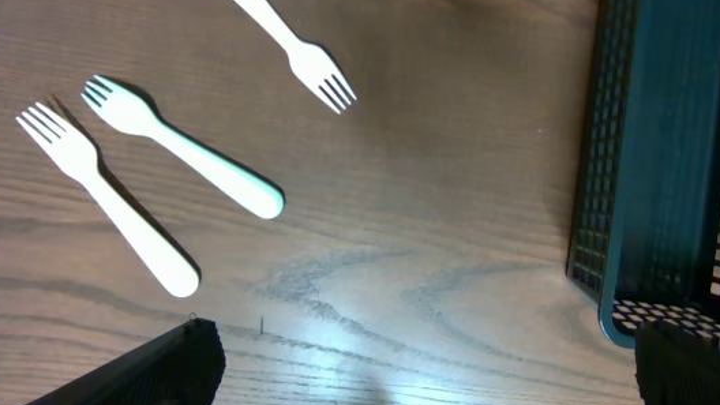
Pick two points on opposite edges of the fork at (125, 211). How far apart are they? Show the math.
Real size ≈ 16.7 cm
Edge pixels: (32, 107), (194, 289)
Apparent size = √((194 - 32)² + (289 - 107)²) = 244 px
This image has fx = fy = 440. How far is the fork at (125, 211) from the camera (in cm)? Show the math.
Distance from the camera = focal length × real size / apparent size = 440 × 16.7 / 244 = 30.1 cm
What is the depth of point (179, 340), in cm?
8.4
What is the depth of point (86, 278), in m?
0.305
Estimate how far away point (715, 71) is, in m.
0.339
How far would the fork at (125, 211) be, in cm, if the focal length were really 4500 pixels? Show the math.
Distance from the camera = focal length × real size / apparent size = 4500 × 16.7 / 244 = 308.0 cm
